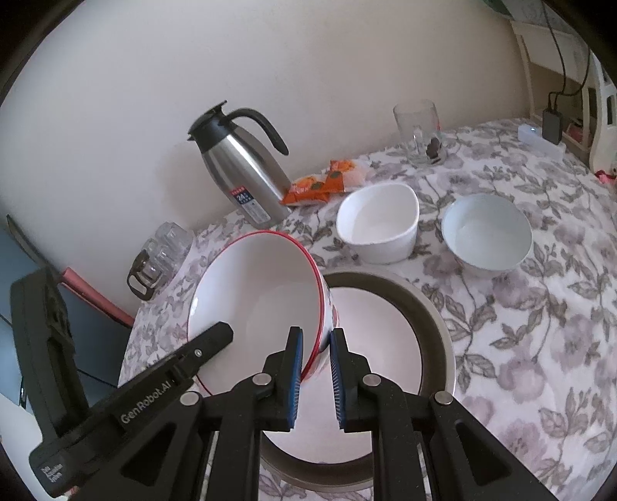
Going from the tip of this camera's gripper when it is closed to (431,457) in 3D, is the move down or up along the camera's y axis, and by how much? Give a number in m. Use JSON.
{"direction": "down", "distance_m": 0.020}

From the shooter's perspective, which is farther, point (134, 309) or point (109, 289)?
point (134, 309)

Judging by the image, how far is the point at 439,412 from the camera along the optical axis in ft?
0.184

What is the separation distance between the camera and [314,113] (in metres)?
0.452

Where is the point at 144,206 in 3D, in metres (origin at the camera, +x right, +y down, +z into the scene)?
(-0.575, -0.222, 0.641)

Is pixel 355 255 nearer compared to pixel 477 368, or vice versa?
pixel 477 368

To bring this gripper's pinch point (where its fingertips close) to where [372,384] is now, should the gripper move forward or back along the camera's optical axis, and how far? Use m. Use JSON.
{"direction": "back", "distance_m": 0.056}

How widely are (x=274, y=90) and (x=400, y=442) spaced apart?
0.583 metres

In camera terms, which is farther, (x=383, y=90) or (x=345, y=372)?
(x=383, y=90)

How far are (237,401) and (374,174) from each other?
46.3cm

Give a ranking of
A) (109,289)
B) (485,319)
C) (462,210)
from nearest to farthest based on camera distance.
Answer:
1. (485,319)
2. (462,210)
3. (109,289)

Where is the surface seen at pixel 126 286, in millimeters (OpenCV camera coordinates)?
(-1044, 83, 1023)

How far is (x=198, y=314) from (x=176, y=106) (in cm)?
56.7

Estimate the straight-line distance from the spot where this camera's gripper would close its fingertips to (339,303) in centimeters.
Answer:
12.4

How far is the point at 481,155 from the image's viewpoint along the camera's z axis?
0.330 metres

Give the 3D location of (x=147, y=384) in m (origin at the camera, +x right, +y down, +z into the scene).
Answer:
(-0.075, 0.051, 0.078)

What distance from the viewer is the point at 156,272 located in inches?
24.14

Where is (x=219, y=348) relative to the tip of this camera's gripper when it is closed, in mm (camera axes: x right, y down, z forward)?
(-68, 19, 25)

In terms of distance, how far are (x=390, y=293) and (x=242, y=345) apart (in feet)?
0.474

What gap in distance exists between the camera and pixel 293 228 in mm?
457

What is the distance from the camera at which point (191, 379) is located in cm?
10.8

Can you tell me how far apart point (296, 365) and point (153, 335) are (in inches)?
23.88

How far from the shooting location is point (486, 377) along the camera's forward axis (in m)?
0.175

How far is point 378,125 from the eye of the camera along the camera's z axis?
0.466 meters

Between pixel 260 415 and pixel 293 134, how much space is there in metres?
0.570

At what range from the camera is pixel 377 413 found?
0.061m

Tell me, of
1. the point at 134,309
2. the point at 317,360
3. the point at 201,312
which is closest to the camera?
the point at 317,360
